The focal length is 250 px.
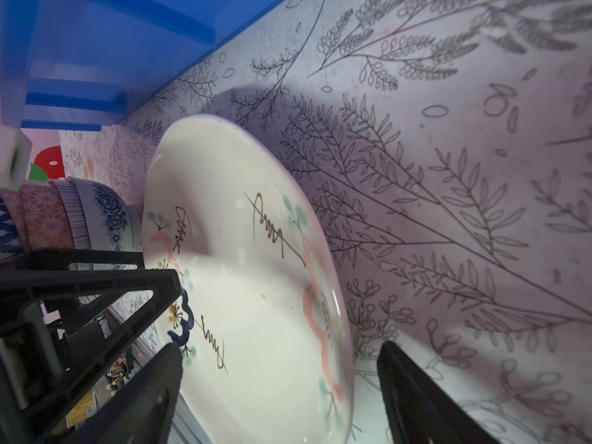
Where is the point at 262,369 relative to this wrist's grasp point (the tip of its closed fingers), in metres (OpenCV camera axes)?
(-0.013, 0.034, 0.056)

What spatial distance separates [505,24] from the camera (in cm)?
7.8

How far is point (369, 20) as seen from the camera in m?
0.101

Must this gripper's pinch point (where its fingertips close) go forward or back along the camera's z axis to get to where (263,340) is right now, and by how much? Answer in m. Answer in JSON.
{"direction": "forward", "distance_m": 0.053}

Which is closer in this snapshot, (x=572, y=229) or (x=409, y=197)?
(x=572, y=229)

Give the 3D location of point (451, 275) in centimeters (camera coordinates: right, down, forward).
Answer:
(5.7, 1.9, 9.7)

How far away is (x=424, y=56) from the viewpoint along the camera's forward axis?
0.300ft

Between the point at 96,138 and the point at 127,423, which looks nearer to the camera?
the point at 127,423

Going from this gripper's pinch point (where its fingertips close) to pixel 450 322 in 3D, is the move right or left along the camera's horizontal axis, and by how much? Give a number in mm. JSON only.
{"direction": "right", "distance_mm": 66}

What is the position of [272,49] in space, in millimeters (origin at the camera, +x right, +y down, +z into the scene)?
(-13, -87, 132)

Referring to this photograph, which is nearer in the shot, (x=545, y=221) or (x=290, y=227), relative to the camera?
(x=545, y=221)

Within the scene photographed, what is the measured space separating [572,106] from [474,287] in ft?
0.187

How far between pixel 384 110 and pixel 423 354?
0.095m

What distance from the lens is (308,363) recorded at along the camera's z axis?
0.418ft

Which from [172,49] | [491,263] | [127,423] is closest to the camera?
[127,423]

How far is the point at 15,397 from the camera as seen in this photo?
0.091 meters

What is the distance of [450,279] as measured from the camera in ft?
0.320

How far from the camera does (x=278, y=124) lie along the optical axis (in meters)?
0.136

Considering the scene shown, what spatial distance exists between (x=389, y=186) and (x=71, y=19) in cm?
15.6

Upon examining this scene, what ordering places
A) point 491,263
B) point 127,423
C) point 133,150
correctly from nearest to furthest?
point 127,423 → point 491,263 → point 133,150

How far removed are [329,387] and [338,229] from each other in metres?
0.066

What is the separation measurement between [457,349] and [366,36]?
120 mm

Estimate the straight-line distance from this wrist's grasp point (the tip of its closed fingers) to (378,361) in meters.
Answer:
0.039

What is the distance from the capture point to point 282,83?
0.430ft

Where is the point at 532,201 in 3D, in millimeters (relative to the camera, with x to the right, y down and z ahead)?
(72, -6, 81)

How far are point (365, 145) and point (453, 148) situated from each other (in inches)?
1.25

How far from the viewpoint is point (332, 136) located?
0.387 ft
